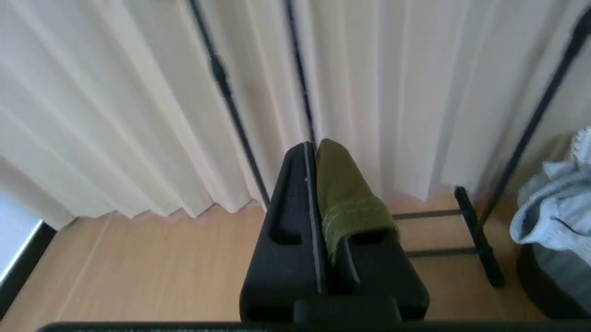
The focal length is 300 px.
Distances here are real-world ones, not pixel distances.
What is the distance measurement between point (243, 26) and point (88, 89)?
1.670ft

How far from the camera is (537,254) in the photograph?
0.90 m

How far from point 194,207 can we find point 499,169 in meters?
1.28

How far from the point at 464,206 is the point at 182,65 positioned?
3.851 ft

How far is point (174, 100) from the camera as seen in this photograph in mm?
913

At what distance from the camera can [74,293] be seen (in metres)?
1.33

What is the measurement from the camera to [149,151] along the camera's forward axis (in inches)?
43.72

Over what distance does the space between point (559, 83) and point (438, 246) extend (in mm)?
696

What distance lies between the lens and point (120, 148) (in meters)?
1.14

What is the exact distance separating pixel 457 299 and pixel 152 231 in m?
1.34

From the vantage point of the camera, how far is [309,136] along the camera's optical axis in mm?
1023

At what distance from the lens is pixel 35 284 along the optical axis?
1.41 meters

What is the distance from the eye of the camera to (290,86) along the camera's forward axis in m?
0.87

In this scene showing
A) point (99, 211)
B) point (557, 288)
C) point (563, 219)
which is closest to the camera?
point (563, 219)

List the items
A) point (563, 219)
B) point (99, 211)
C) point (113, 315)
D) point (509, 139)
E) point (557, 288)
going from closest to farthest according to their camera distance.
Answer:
point (563, 219) < point (557, 288) < point (509, 139) < point (113, 315) < point (99, 211)

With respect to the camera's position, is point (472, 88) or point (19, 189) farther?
point (19, 189)

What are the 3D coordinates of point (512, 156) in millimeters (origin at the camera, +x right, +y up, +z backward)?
(624, 23, -860)

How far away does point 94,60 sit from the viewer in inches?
32.88

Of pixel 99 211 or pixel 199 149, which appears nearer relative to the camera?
pixel 199 149

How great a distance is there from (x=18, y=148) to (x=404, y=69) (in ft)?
4.83

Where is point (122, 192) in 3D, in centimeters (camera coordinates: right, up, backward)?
(-79.9, -12.9, -138.7)

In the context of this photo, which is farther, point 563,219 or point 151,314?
point 151,314

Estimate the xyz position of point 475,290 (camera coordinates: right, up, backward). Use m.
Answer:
(0.626, -0.437, -1.036)
